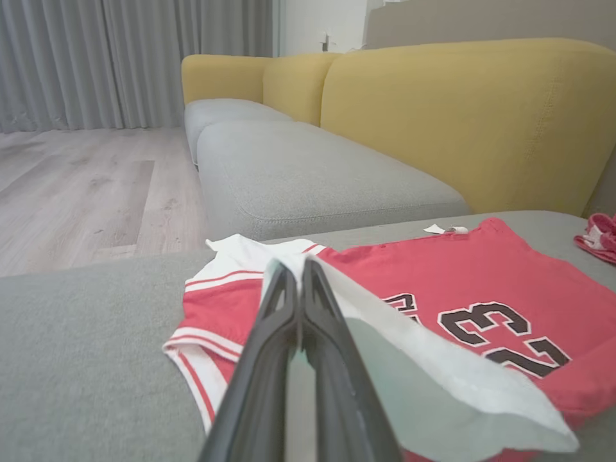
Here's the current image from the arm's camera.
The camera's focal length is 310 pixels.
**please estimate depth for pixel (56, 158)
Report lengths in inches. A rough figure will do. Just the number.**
81

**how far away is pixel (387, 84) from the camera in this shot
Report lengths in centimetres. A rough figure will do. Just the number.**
108

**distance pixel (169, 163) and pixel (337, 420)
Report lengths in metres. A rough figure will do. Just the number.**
2.24

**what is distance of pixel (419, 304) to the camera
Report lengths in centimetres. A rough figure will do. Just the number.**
29

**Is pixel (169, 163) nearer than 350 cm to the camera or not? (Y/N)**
Y

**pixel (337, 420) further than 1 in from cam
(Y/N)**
Y

